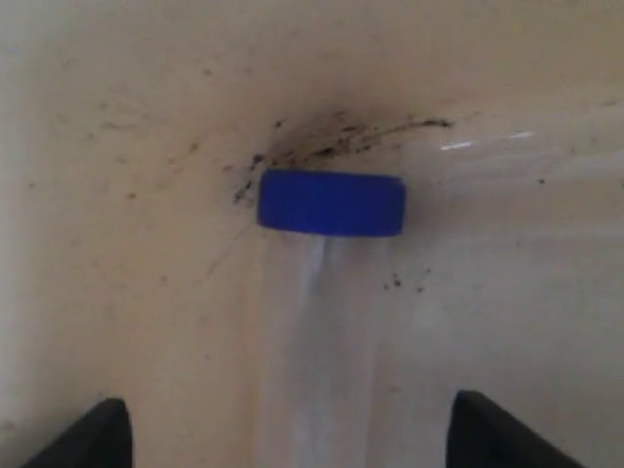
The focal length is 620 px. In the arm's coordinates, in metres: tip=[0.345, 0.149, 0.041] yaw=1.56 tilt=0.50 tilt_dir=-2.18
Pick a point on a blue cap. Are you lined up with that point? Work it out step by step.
Blue cap: pixel (335, 204)
Where the gripper would land: (346, 391)
Error right in the picture ≈ 0.005 m
Error up in the picture ≈ 0.046 m
Picture right, in the arm's axes = (cos(yaw), sin(yaw)) = (cos(1.56), sin(1.56)) = (0.011, 1.000)
Picture up, in the arm's axes = (-sin(yaw), cos(yaw)) = (-1.000, 0.011)
Move = error right * picture right + error up * picture up = 0.005 * (0.011, 1.000) + 0.046 * (-1.000, 0.011) = (-0.046, 0.006) m
New position = tip + move = (0.345, 0.149) + (-0.046, 0.006) = (0.299, 0.155) m
Distance to move = sqrt((-0.046)^2 + 0.006^2) = 0.046 m
Lined up (within 0.02 m)? 0.046 >= 0.02, so no
